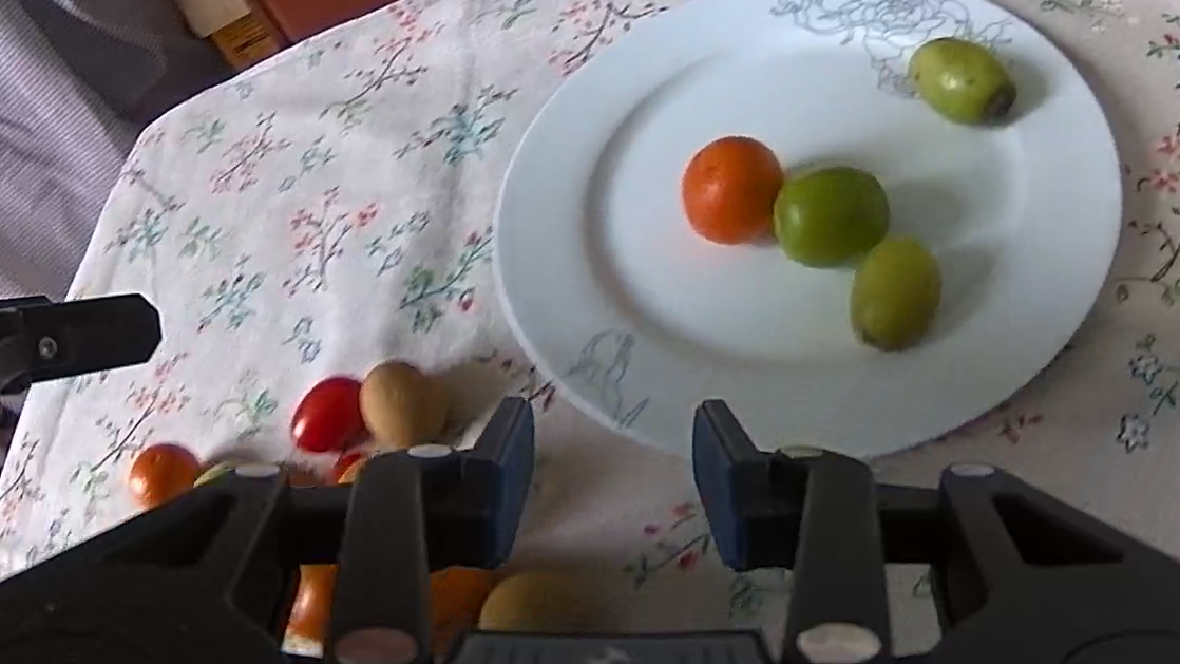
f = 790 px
1. Which direction would be a mistaken instruction for sliding from the orange fruit at <733, 190> over to the red tomato at <327, 413> in this image, left or right?
right
2. If a printed copy of the photo were rotated by 180 degrees once, where would the tan fruit at <401, 401> be, left or right?
right
3. After a quarter turn clockwise of the image, which of the red tomato at <327, 413> or the orange fruit at <733, 190> lies closer to the left edge?
the red tomato
4. If a divider were set up midway between the tan fruit at <401, 401> and the orange fruit at <733, 190>, which compartment would the orange fruit at <733, 190> end up in, from the camera's view: right or left?
right
